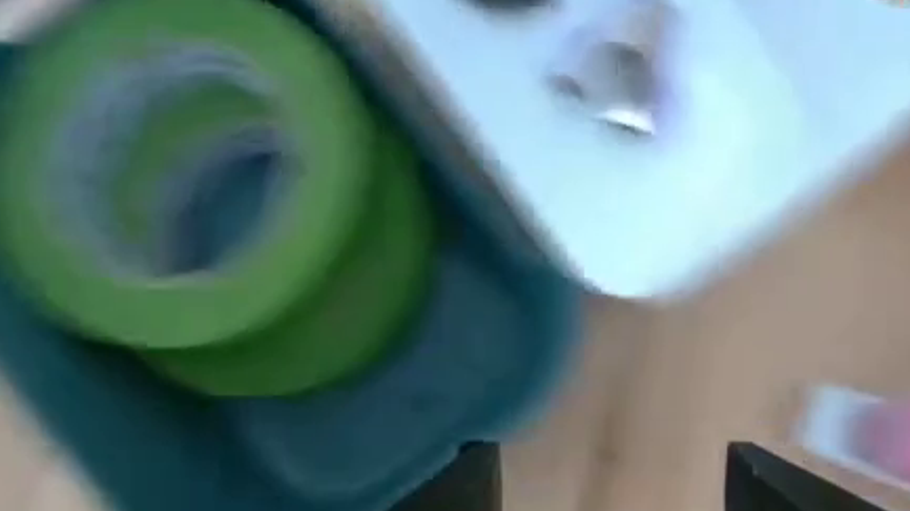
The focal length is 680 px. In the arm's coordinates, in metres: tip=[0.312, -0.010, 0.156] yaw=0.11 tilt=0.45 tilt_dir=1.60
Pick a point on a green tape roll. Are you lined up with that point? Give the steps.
Green tape roll: at (169, 38)
Spot straight below the gripper: (565, 449)
Gap right in the image ≈ -0.133 m
Gap up in the image ≈ 0.134 m
Image right, in the arm's axes = (cos(yaw), sin(yaw)) = (cos(0.11), sin(0.11)) = (0.994, 0.110)
Image up, in the arm's axes = (-sin(yaw), cos(yaw)) = (-0.110, 0.994)
Move = gap right × image right + gap up × image up = -0.133 × (0.994, 0.110) + 0.134 × (-0.110, 0.994) = (-0.147, 0.119) m
Target = tip + move = (0.312, -0.010) + (-0.147, 0.119) = (0.165, 0.109) m
Length of the move = √((-0.147)² + 0.119²) = 0.189 m
Lined up (within 0.02 m)? 0.189 ≥ 0.02, so no
